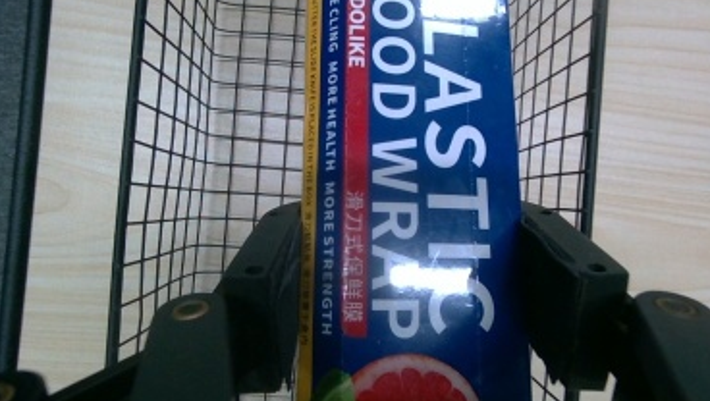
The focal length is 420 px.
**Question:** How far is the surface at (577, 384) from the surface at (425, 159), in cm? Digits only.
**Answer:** 5.1

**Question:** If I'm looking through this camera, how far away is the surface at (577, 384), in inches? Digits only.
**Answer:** 2.9

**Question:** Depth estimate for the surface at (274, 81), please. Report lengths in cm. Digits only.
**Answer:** 20.7

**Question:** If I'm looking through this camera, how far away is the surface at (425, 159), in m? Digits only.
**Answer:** 0.087

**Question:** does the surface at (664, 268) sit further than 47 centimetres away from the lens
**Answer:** No

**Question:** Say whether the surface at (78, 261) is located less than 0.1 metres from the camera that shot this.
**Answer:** No

